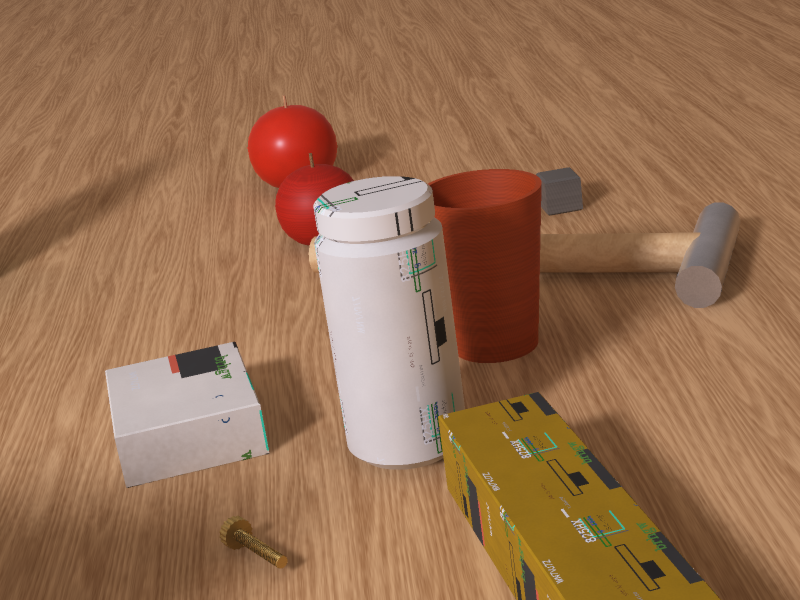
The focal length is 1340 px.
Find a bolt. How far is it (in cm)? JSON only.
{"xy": [242, 537], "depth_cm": 59.6}
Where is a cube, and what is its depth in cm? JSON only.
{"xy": [560, 191], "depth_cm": 96.1}
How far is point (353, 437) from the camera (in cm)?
65.4
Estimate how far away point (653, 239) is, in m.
0.829
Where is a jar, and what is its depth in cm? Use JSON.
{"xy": [388, 318], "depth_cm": 61.6}
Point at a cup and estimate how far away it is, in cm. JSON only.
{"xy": [492, 260], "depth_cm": 72.0}
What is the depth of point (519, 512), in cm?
52.7
